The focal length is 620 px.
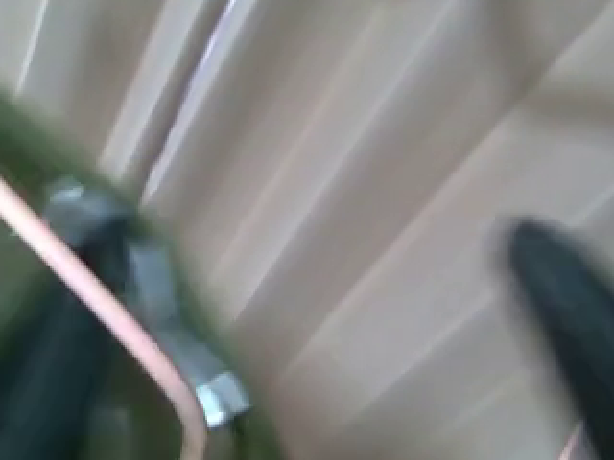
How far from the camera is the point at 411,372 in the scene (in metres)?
0.667

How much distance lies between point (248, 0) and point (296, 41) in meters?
0.055

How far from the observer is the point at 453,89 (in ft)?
1.664

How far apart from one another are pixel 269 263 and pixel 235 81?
0.199 m

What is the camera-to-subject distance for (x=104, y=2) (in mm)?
582

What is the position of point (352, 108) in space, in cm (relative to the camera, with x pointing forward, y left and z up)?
(55.9, -3.9, 10.6)

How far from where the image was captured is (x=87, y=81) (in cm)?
64.4

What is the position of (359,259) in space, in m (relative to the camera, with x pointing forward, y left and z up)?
(0.630, -0.052, -0.031)

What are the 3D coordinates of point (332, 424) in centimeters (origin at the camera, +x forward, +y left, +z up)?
(76.1, -3.1, -23.9)

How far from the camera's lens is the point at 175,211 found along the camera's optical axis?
2.353ft

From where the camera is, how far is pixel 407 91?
526 mm

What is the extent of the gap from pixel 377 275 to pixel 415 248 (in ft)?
0.181

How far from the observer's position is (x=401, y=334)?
649 millimetres

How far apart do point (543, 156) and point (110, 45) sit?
16.18 inches

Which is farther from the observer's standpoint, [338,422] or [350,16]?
[338,422]

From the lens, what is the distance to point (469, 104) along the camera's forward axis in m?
0.507

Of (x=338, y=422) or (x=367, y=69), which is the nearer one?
(x=367, y=69)

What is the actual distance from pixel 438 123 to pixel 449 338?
220mm

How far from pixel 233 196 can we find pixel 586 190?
33.8 cm

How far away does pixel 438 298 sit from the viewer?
0.609 meters
